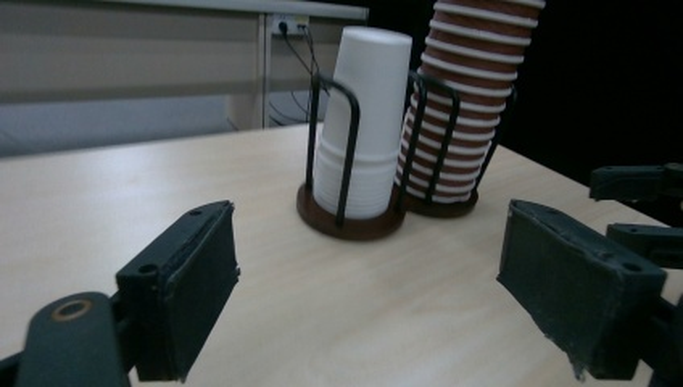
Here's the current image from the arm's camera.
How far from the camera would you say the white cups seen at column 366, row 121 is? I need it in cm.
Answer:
About 27.6 cm from the camera.
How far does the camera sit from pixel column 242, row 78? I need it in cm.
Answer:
Roughly 151.3 cm.
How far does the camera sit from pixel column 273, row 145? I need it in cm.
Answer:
It's roughly 45.7 cm from the lens.
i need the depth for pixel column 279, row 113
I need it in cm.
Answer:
Estimated at 203.8 cm.
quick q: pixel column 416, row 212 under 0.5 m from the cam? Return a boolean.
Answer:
True
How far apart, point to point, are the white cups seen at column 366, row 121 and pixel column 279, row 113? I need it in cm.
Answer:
I'd say 184.9 cm.
